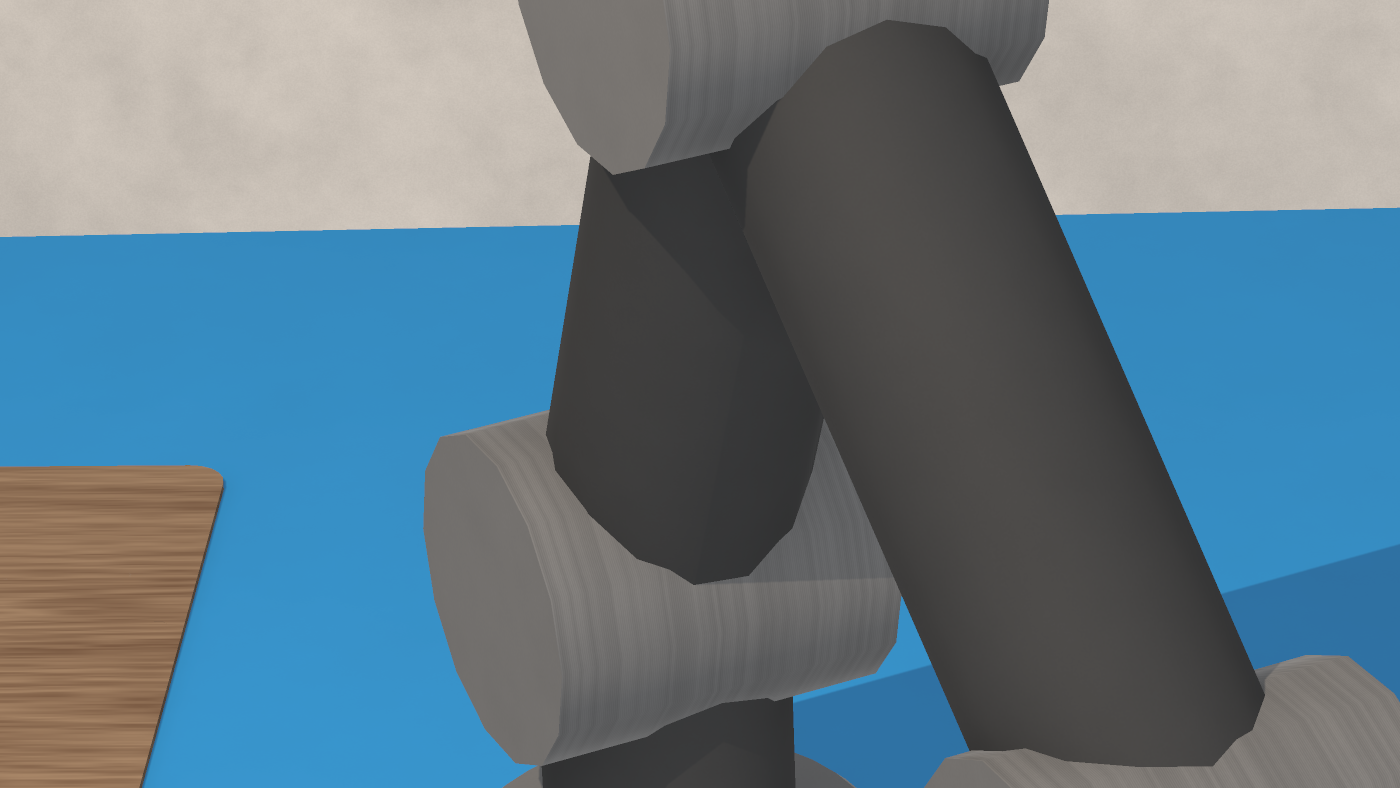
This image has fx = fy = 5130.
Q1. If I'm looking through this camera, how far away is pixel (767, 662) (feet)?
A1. About 5.3 feet from the camera.

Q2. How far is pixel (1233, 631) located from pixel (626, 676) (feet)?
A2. About 0.8 feet, straight-line.

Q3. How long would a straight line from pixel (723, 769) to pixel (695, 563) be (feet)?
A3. Around 0.3 feet.

